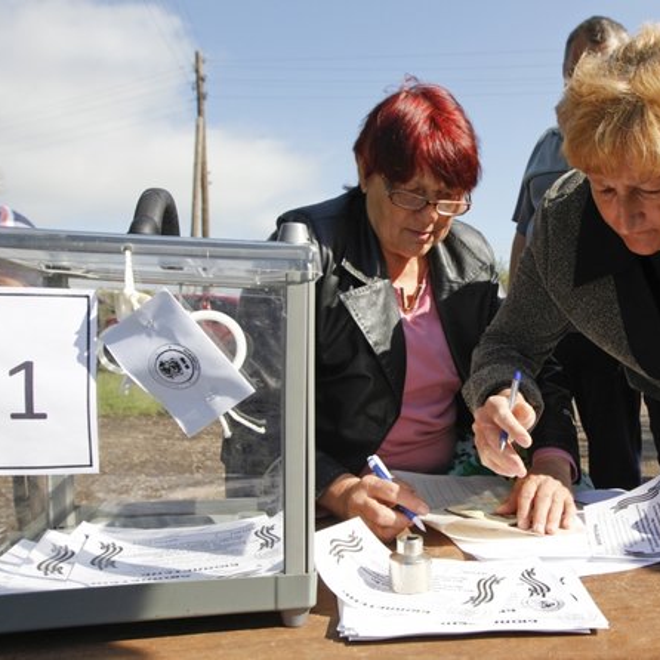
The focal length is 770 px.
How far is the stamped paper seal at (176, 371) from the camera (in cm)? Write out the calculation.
Edge pixels: (129, 312), (223, 416)
Physical span ≈ 17.5 cm
Span in pixels = sqrt((223 - 129)^2 + (416 - 312)^2) = 140 px
Depth = focal length * physical span / span in pixels = 770 * 17.5 / 140 = 96.2 cm
